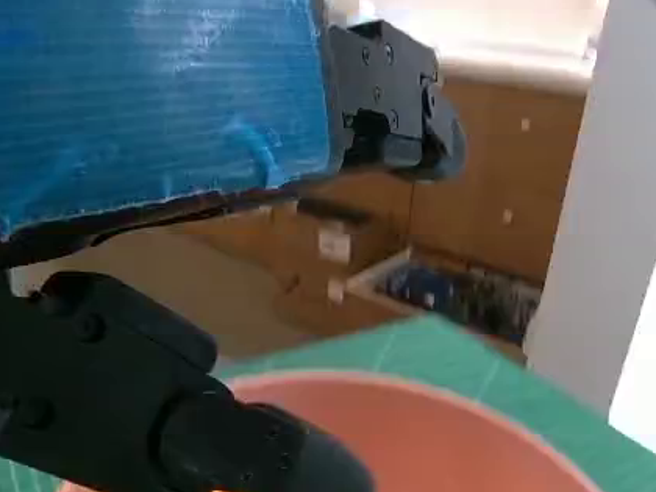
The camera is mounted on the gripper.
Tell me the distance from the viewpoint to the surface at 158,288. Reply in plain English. Its depth is about 2.029m.
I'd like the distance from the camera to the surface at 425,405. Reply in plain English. Roughly 0.279m.
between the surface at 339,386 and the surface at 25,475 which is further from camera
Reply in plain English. The surface at 25,475, it's more distant.
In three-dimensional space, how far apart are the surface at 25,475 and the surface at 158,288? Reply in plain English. Somewhere around 1.733m.
